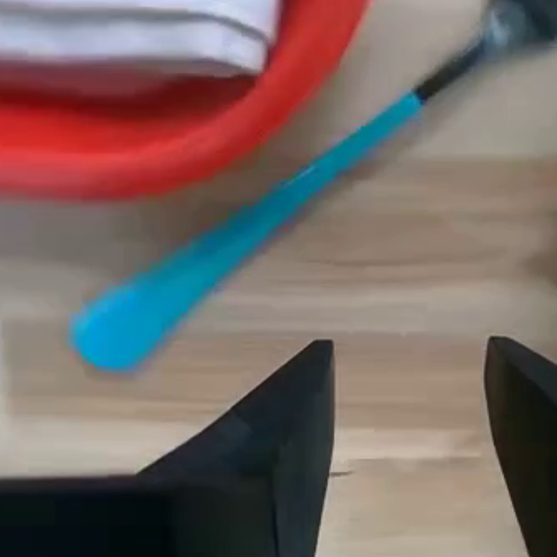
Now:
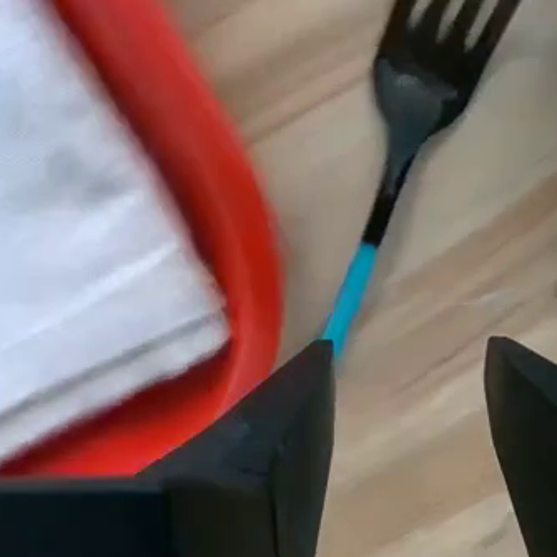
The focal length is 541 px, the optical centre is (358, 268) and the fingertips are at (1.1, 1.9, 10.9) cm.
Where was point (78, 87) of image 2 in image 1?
out of view
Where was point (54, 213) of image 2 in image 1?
out of view
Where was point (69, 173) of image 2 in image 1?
out of view
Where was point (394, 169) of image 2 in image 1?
[474, 50]
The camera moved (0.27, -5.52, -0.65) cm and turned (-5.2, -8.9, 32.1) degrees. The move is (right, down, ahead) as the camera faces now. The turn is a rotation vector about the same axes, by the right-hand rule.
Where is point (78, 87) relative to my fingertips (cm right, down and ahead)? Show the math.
Same point in image 1: out of view, so can't triangulate
Depth ≈ 10.7 cm
Right of the camera = (x - centre x) * depth / focal length = (78 - 358) * 10.7 / 541 = -5.5 cm
Down from the camera = (y - centre y) * depth / focal length = (87 - 268) * 10.7 / 541 = -3.6 cm
Offset = (right, down, depth) - fingertips = (-5.5, -3.6, 10.7) - (1.1, 1.9, 10.9) = (-6.6, -5.5, -0.2) cm
Between the fingers? no
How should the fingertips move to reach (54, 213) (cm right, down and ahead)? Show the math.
Same point in image 1: out of view, so can't triangulate
Depth ≈ 11.7 cm
Right of the camera = (x - centre x) * depth / focal length = (54 - 358) * 11.7 / 541 = -6.6 cm
Down from the camera = (y - centre y) * depth / focal length = (213 - 268) * 11.7 / 541 = -1.2 cm
Offset = (right, down, depth) - fingertips = (-6.6, -1.2, 11.7) - (1.1, 1.9, 10.9) = (-7.7, -3.1, 0.8) cm
Between the fingers? no
